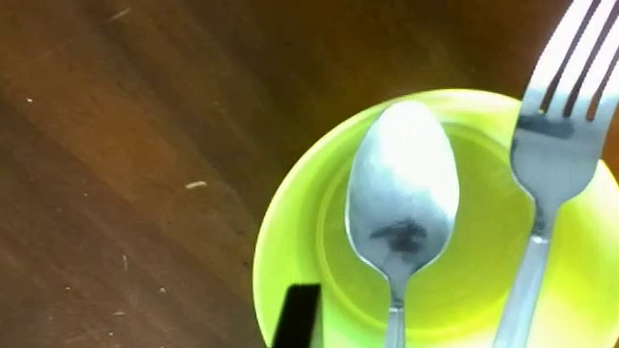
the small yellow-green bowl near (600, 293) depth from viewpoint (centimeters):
23
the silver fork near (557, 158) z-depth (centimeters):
21
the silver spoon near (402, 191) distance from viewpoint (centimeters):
22
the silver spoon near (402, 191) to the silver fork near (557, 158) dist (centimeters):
5
